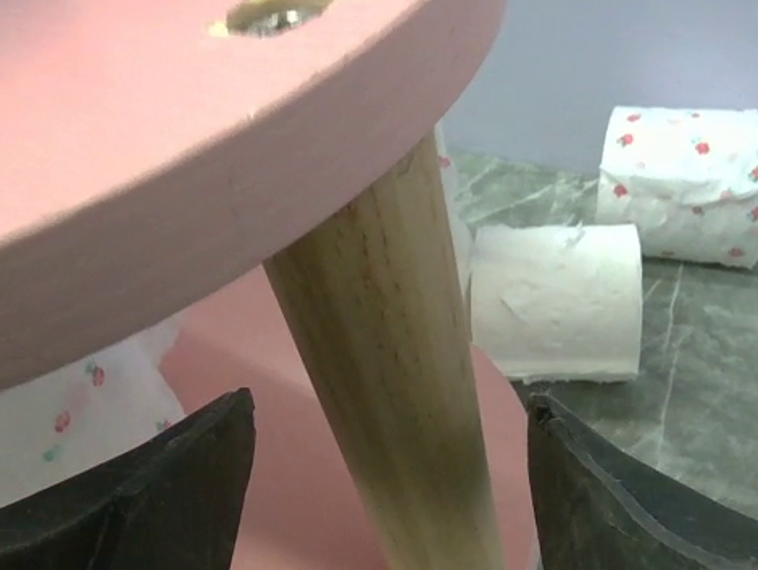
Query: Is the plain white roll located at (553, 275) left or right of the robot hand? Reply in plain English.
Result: To line up with the plain white roll located at (553, 275), the gripper must shift right.
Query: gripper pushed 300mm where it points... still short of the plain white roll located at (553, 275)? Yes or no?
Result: No.
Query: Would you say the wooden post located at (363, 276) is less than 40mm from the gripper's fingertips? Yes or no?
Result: No.
